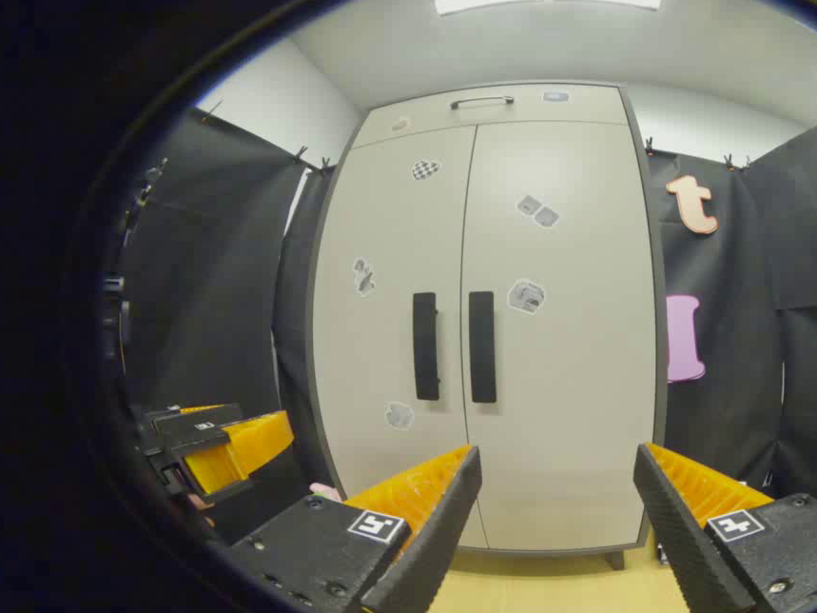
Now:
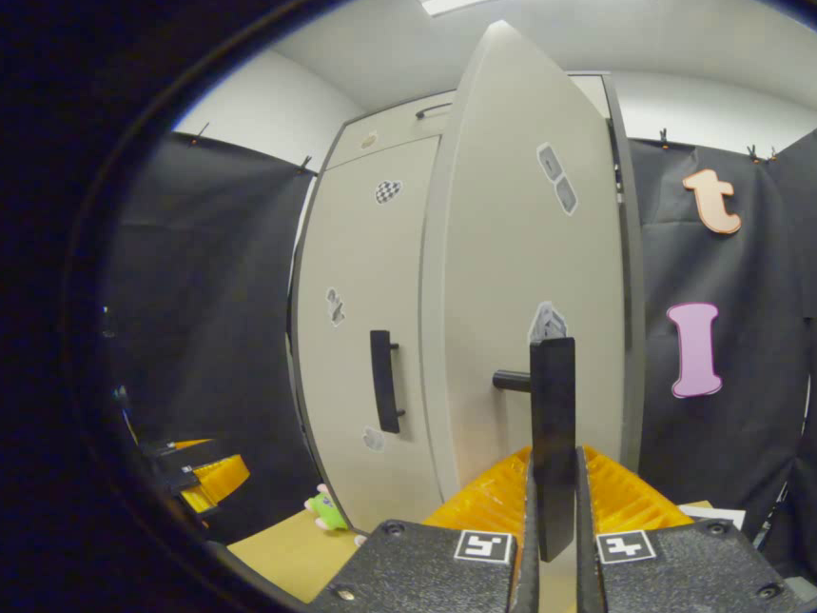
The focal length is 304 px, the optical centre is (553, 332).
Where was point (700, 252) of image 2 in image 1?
[682, 250]
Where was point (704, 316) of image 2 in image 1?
[687, 307]
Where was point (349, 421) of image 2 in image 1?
[370, 397]
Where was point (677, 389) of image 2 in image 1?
[669, 374]
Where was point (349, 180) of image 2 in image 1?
[380, 159]
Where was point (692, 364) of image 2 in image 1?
[678, 351]
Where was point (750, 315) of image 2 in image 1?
[727, 307]
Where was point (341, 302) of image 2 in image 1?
[371, 271]
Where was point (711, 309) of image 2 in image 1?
[693, 301]
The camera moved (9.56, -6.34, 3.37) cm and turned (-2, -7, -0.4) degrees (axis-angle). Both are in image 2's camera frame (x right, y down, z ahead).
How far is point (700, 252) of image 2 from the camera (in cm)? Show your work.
Same point in image 1: (682, 250)
Lens distortion: too large to triangulate
Depth by eye ≈ 83.6 cm
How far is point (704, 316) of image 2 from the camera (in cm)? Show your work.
Same point in image 1: (687, 307)
Lens distortion: too large to triangulate
Depth by eye ≈ 81.3 cm
